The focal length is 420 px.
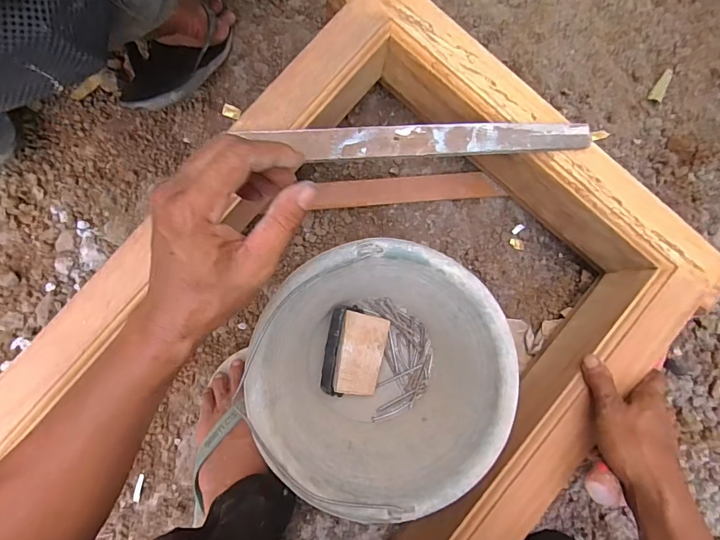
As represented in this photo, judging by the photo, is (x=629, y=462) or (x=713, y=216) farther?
(x=713, y=216)

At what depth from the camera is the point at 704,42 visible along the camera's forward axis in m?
0.638

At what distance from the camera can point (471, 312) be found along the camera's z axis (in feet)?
1.433

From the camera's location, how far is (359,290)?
55.9 cm

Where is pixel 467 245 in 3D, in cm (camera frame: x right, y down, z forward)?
(14.9, -3.4, 58.3)

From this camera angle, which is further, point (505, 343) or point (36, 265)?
point (36, 265)

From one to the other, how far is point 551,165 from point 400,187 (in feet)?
0.642

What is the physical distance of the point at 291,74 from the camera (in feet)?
1.426

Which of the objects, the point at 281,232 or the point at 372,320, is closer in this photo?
the point at 281,232

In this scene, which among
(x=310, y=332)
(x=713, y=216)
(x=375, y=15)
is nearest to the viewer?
(x=375, y=15)

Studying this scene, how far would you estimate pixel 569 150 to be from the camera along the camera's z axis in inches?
17.59

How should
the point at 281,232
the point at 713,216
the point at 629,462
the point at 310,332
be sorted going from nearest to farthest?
the point at 281,232
the point at 629,462
the point at 310,332
the point at 713,216

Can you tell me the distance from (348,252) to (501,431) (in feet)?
0.747

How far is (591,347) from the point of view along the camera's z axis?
0.458m

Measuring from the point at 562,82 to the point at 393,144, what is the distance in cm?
37.0

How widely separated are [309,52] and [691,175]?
57.7cm

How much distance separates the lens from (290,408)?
1.454 ft

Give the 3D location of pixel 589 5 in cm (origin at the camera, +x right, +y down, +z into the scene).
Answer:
(33.4, -38.6, 61.2)

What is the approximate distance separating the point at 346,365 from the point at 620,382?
0.300m

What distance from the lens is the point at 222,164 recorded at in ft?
0.803

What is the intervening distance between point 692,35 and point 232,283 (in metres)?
0.783

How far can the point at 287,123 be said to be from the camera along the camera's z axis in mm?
434

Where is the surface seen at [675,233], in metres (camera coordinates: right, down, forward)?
(0.334, -0.039, 0.444)
